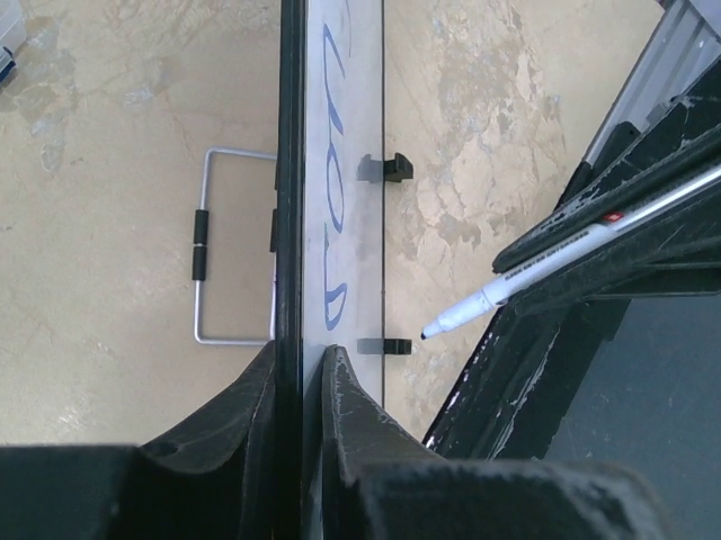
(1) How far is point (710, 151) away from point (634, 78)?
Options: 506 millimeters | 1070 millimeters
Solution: 506 millimeters
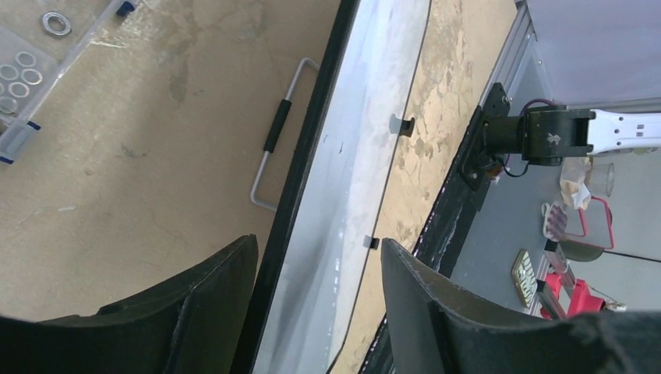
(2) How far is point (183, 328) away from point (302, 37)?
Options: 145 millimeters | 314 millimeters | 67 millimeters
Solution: 314 millimeters
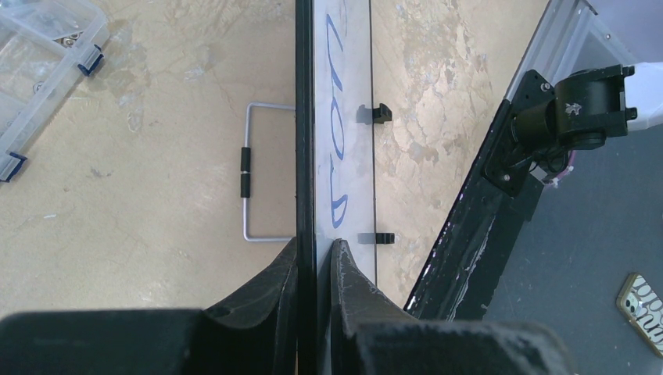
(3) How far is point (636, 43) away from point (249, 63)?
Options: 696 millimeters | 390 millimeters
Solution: 696 millimeters
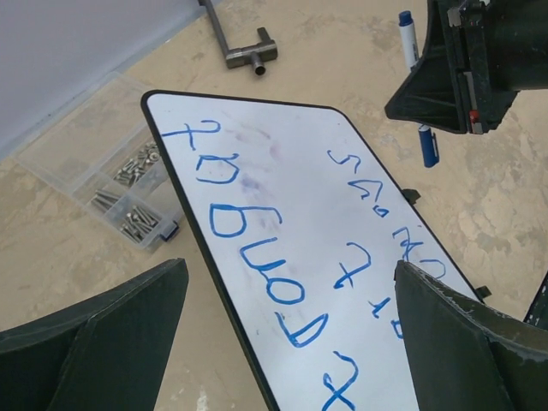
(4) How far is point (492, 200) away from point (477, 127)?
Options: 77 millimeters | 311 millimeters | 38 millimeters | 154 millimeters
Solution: 311 millimeters
